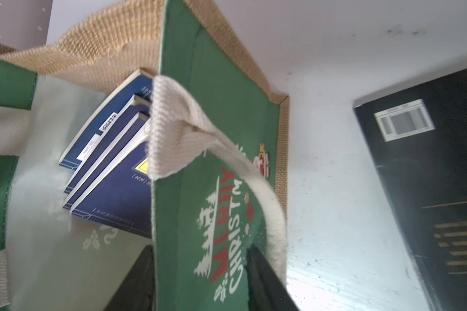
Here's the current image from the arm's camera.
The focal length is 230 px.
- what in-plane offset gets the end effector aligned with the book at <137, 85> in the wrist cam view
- Jog 2.1in left and 1.2in up.
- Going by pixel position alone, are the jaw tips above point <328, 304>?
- Yes.
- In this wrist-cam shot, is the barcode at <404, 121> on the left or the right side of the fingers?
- The answer is right.
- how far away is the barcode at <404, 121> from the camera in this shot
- I'd estimate 9.0in.
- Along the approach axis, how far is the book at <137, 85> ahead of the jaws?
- I'd say 4.9in.
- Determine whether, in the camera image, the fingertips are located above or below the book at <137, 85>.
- In the camera image, the fingertips are below the book at <137, 85>.
